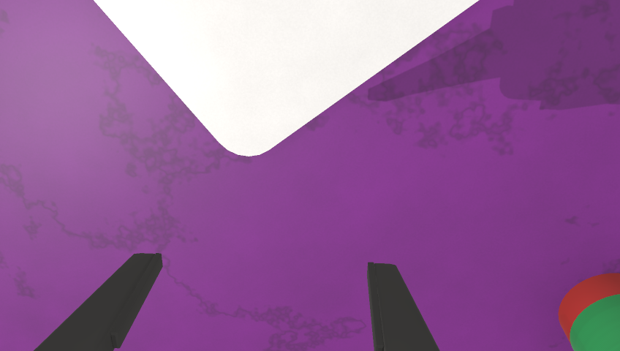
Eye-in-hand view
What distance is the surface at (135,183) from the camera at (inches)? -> Approx. 9.3 inches
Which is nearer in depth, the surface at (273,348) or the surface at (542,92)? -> The surface at (542,92)
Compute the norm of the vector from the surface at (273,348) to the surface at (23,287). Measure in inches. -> Approx. 5.4 inches
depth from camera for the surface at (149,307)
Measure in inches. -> Approx. 10.6 inches
